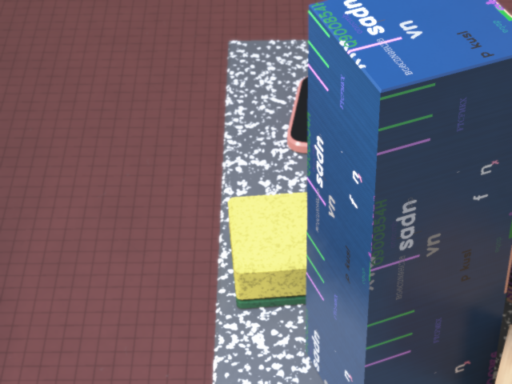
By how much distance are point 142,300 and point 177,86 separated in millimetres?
460

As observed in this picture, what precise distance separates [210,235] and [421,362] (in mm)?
1094

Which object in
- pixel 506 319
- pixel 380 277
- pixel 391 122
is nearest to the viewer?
pixel 391 122

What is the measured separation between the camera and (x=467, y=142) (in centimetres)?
49.1

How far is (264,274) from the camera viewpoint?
64.8cm

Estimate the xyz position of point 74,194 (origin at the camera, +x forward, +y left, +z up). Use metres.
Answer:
(1.727, 0.253, -0.003)

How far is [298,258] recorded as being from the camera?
2.137 ft

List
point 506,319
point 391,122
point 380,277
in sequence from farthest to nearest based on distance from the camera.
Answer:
1. point 506,319
2. point 380,277
3. point 391,122

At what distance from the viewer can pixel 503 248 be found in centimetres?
54.2

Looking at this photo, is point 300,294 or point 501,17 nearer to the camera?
point 501,17

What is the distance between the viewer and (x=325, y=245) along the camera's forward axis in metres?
0.564

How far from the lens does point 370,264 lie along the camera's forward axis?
514 millimetres

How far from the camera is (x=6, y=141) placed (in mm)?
1819

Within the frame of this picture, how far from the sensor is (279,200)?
686 mm

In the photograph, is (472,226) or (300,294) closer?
(472,226)

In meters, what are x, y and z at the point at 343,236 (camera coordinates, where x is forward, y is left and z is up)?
(0.537, -0.038, -0.019)

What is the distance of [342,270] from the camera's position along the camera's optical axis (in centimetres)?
55.1

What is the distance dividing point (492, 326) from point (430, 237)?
0.081 m

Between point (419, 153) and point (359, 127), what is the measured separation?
0.026 metres

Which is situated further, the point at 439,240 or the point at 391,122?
the point at 439,240

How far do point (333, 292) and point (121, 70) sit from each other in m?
1.419

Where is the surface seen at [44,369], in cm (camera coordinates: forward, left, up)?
(148.5, 25.4, -21.3)

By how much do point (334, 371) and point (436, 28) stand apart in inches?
7.65
